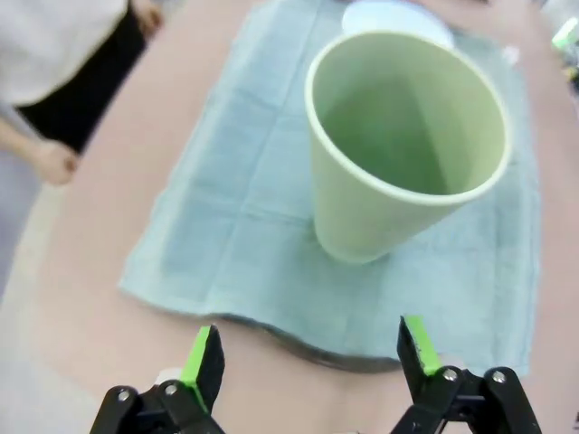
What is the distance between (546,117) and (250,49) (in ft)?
1.24

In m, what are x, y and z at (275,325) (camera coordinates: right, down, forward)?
(-0.010, 0.073, 0.227)

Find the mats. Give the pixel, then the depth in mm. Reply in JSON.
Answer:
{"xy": [298, 344], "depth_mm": 215}

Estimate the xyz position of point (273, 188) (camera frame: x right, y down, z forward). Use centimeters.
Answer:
(-1.3, -2.9, 27.5)

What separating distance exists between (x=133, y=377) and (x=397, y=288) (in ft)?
0.75

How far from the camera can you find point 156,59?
1.124 feet

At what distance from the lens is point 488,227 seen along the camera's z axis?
0.26 meters

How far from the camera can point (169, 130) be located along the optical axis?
305 mm

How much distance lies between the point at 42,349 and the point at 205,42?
38.4 centimetres

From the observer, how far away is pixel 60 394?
22.3 centimetres

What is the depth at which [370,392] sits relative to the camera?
226 mm

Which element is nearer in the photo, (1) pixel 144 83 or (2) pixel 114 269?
(2) pixel 114 269

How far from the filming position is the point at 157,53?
34.6 cm

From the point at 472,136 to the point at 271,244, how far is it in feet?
0.56

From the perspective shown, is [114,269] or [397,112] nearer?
[397,112]

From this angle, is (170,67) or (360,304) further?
(170,67)

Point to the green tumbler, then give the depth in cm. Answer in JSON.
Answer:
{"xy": [398, 163], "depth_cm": 20.1}

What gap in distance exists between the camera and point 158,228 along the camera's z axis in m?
0.26

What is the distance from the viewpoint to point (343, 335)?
0.777ft
